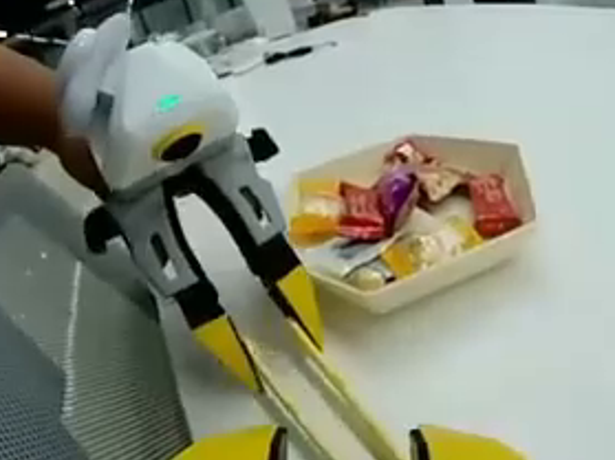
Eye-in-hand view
Please give distance of the point at column 530, row 263 from the point at column 252, row 280. (in cm) Return JSON. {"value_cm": 20.2}
Please give distance of the point at column 481, row 342 from the point at column 342, row 458. (in cm) Return JSON. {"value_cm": 9.8}
Please give distance of the point at column 128, row 3 from the point at column 530, row 274. (in cm) Return JSON. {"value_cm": 643.1}
Which lies at the greater depth: the point at column 386, row 443 or the point at column 128, row 3? Return JSON. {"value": "point at column 128, row 3"}
I want to know how far the point at column 252, row 280 is from the camera. (in cm) Return JSON. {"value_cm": 35.5}
Out of the point at column 481, row 342 and the point at column 530, row 263, which one is the farther away? Return JSON. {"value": "point at column 530, row 263"}
